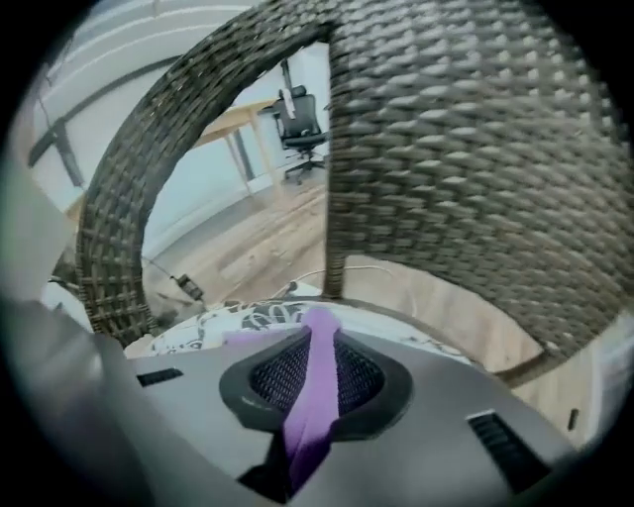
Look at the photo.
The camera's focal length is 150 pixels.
In this image, the depth of point (296, 235) is roughly 32.9 in.
Point (187, 197) is at a depth of 44.2 in.
Measured from the camera, point (407, 276) is 22.9 in away.
